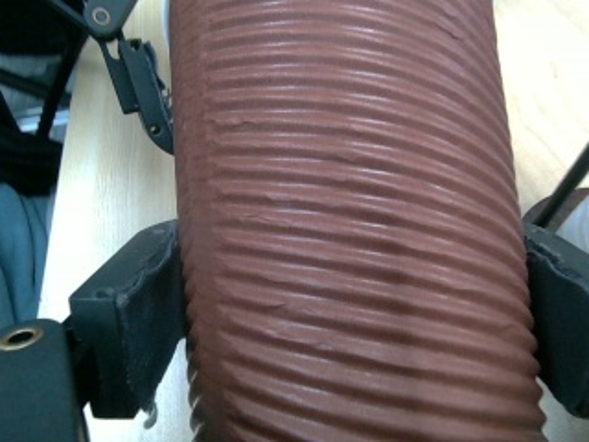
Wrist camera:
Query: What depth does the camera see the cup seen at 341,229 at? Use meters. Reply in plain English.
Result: As far as I can tell, the cup seen at 341,229 is 0.059 metres from the camera.
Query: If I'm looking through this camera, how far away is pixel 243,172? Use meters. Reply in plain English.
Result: Looking through the camera, pixel 243,172 is about 0.064 metres away.
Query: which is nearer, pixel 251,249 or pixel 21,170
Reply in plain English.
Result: From the camera's viewpoint, the closer of pixel 251,249 and pixel 21,170 is pixel 251,249.
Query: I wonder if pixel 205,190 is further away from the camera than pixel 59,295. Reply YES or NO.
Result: NO
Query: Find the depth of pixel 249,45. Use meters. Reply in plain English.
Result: From where the picture was taken, pixel 249,45 is about 0.065 metres away.
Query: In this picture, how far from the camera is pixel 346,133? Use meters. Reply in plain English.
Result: From the lens, pixel 346,133 is about 0.060 metres away.
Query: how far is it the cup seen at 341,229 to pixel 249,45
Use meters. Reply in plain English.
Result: From the cup seen at 341,229 to pixel 249,45 it is 0.034 metres.
